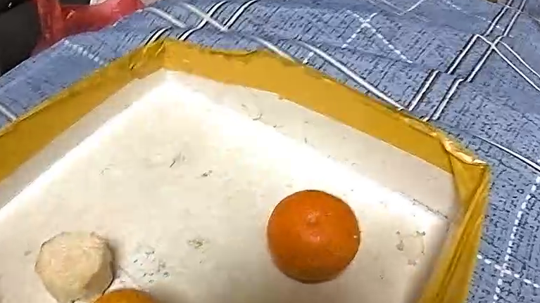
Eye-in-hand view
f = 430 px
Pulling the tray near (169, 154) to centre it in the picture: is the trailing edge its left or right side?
left
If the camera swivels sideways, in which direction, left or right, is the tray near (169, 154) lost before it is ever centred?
right
